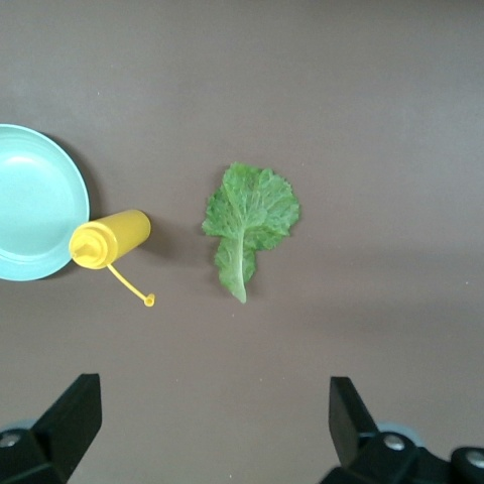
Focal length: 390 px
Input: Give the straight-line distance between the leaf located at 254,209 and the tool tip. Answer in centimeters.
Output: About 34.4 cm from the leaf located at 254,209.
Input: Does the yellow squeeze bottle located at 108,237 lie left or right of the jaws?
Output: Pretty sure it's left.
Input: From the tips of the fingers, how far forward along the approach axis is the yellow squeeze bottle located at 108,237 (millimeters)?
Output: Looks like 221 mm.
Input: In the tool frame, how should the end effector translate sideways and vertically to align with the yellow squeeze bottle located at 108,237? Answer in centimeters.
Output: It's 11.9 cm to the left and 4.1 cm up in the gripper's frame.
